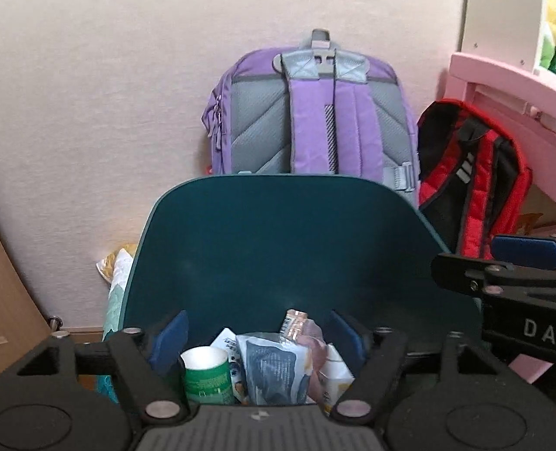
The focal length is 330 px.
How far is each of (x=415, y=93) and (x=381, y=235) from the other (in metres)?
0.436

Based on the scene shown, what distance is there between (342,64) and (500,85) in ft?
0.947

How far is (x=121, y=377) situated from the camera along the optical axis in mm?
69

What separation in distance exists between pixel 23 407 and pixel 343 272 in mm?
341

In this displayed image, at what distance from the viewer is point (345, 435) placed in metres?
0.051

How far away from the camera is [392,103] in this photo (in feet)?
1.547

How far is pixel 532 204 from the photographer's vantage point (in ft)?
2.379

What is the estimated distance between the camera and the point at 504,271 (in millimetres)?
119

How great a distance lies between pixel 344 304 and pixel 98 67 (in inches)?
20.34

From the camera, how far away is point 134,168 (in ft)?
1.833

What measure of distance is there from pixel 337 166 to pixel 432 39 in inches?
14.71

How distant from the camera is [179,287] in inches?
11.23

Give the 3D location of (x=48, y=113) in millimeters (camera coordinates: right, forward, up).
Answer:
(-399, 445, 202)

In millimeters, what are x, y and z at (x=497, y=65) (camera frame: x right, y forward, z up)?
(386, 421, 280)

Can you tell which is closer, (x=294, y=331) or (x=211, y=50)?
(x=294, y=331)

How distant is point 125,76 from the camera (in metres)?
0.456

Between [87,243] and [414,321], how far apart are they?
64.6cm

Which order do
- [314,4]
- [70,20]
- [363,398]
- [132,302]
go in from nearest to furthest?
[363,398] < [132,302] < [70,20] < [314,4]

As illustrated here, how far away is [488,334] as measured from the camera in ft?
0.348

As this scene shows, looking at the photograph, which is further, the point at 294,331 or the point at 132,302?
the point at 294,331

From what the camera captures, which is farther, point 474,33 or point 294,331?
point 474,33

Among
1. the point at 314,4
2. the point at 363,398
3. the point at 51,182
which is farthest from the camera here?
the point at 51,182

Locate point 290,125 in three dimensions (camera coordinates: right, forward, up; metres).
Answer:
(0.018, 0.443, 0.141)
